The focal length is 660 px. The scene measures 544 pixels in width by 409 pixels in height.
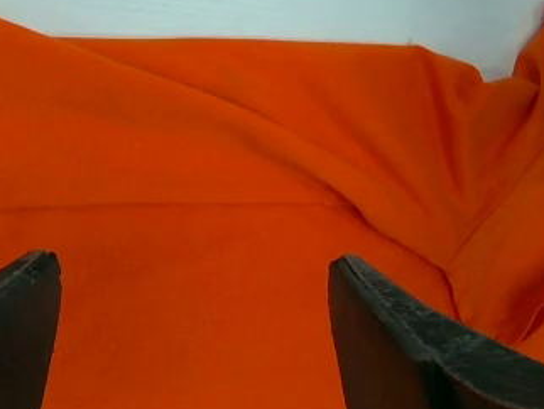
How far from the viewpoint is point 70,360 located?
32.3 centimetres

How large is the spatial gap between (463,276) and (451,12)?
181 millimetres

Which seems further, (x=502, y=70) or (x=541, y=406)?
(x=502, y=70)

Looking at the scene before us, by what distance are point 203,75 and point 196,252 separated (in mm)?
97

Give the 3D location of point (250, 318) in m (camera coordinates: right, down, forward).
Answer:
(-0.012, 0.064, 0.377)

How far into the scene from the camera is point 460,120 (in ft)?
1.46

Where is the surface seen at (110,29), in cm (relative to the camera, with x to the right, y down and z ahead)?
(-8.3, -9.0, 33.4)

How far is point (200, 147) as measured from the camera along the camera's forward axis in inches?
14.16

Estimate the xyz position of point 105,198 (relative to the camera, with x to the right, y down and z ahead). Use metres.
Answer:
(-0.085, -0.003, 0.332)

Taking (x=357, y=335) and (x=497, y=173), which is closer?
(x=357, y=335)

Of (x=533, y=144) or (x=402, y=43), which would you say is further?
(x=533, y=144)

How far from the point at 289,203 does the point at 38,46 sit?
0.544 feet

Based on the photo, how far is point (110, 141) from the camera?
0.33 m

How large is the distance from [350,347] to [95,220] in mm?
228

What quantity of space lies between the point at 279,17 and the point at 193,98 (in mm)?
78

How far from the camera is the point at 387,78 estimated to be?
0.42 m

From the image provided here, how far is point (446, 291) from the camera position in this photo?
0.46 metres

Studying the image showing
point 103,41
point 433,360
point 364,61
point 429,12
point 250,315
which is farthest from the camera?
point 429,12

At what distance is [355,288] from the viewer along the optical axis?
12.3 centimetres

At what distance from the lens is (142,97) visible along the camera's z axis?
341 millimetres

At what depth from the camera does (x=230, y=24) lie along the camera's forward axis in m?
0.37

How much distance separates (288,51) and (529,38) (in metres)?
0.22

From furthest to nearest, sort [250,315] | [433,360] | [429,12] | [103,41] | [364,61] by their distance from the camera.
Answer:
[429,12] > [364,61] > [250,315] > [103,41] > [433,360]
